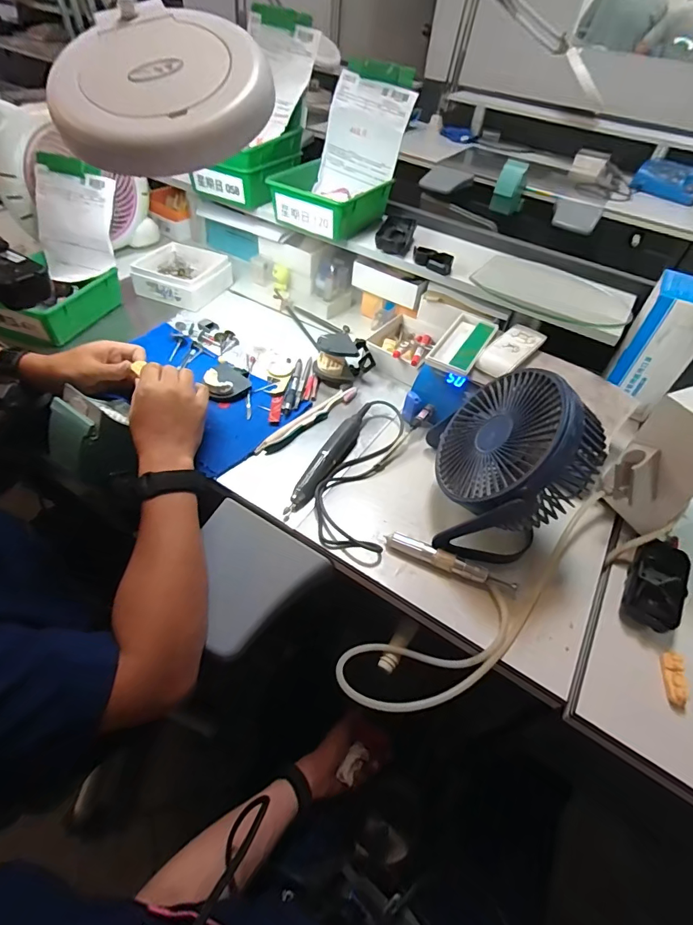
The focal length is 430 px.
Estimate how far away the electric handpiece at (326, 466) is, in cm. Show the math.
Edge pixels: (370, 406), (284, 512)
Actual span across the view ≈ 18.0 cm
Span in pixels = √((370 − 284)² + (512 − 406)²) = 136 px
Depth = focal length × actual span ÷ span in pixels = 430 × 18.0 ÷ 136 = 56.9 cm
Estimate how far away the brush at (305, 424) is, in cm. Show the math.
Edge pixels: (256, 455), (355, 387)
Actual span across the view ≈ 17.1 cm
Span in pixels = √((355 − 256)² + (455 − 387)²) = 120 px
Depth = focal length × actual span ÷ span in pixels = 430 × 17.1 ÷ 120 = 61.3 cm
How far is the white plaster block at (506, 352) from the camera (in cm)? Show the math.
Edge pixels: (485, 377), (532, 329)
Actual span across the view ≈ 9.6 cm
Span in pixels = √((532 − 485)² + (377 − 329)²) = 67 px
Depth = focal length × actual span ÷ span in pixels = 430 × 9.6 ÷ 67 = 61.6 cm
